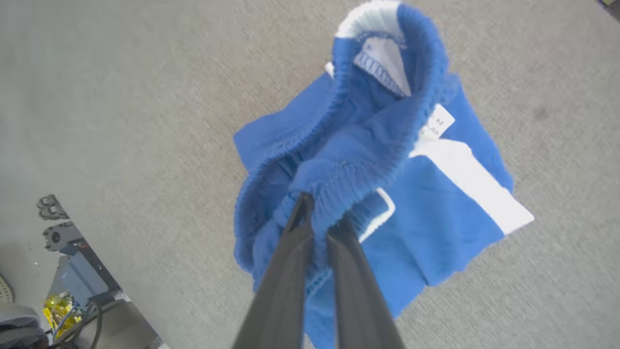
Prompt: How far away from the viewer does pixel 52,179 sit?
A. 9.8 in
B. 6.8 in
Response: A

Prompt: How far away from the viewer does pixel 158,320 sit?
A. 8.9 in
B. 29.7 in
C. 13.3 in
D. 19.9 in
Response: A

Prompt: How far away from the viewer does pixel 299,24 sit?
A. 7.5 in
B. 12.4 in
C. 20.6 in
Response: A

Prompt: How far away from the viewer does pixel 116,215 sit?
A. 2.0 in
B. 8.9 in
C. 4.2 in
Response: B

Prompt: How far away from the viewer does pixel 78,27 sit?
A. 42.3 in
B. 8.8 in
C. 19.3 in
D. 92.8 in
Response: B

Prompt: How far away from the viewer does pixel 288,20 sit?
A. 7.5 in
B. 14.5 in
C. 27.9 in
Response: A

